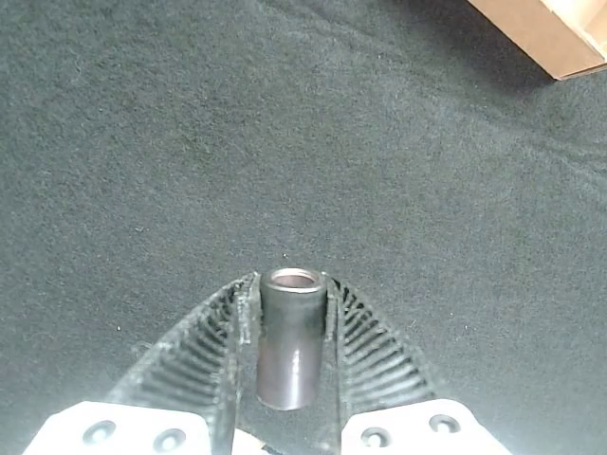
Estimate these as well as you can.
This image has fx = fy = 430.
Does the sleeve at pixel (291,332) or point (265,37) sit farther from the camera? point (265,37)
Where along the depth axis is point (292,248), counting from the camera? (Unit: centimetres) about 22.6 centimetres
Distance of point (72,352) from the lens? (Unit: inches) about 8.6 inches
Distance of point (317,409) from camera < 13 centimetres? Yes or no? no
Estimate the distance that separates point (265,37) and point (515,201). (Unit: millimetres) about 160 millimetres
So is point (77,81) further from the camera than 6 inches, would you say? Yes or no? yes
